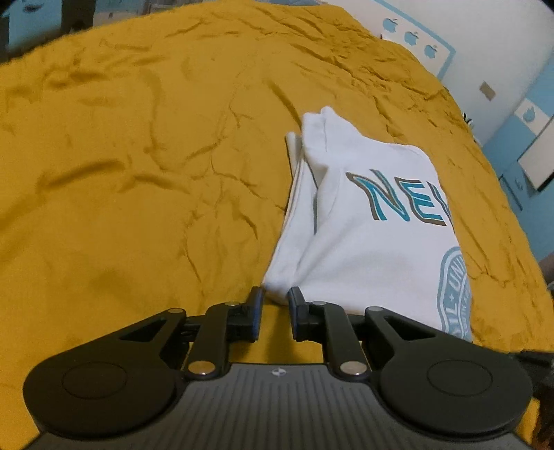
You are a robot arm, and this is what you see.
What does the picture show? A black two-fingered gripper is at the edge of a folded white garment with a printed design, lying on a wrinkled yellow cover.
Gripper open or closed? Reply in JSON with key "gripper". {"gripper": "slightly open"}
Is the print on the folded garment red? No, it's teal.
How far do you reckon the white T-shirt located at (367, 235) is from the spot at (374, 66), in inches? 45.7
